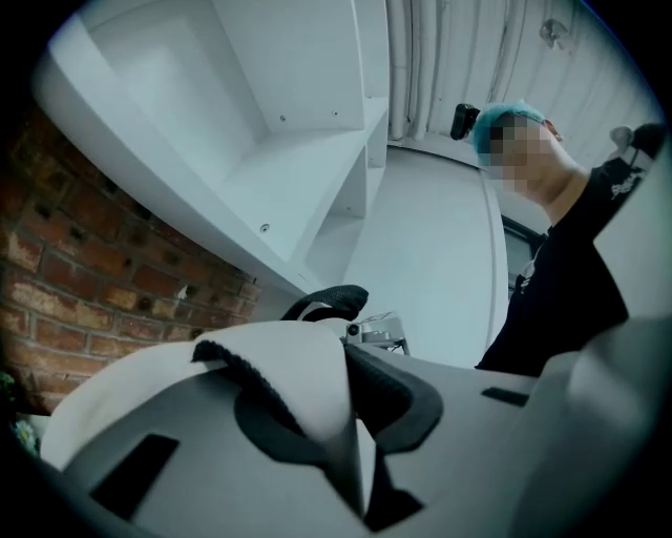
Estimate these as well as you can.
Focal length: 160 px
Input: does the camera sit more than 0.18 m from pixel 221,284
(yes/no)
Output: Yes.
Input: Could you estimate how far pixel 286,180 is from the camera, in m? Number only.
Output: 0.222
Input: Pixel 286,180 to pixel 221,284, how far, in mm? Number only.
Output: 354
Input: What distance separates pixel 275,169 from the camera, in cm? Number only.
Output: 23.8
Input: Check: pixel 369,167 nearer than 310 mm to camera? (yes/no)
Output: No.
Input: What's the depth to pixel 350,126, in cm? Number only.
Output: 25.3
